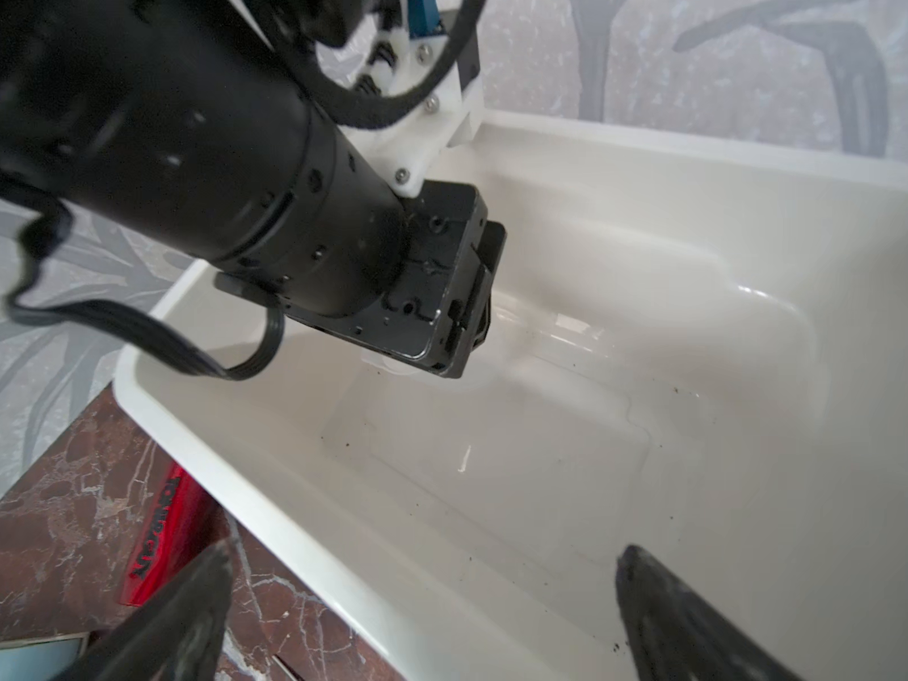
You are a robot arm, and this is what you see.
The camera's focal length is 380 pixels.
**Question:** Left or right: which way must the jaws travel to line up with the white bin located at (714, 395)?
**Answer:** right

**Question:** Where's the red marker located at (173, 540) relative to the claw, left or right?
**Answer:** left

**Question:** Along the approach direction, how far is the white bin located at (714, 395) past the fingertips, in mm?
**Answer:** 168 mm

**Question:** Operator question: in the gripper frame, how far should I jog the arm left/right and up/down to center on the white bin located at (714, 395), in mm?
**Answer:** 217 mm to the right and 69 mm down

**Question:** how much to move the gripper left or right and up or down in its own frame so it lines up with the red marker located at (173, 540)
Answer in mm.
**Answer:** 189 mm to the left and 177 mm down

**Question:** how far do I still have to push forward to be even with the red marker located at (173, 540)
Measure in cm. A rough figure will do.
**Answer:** 14 cm

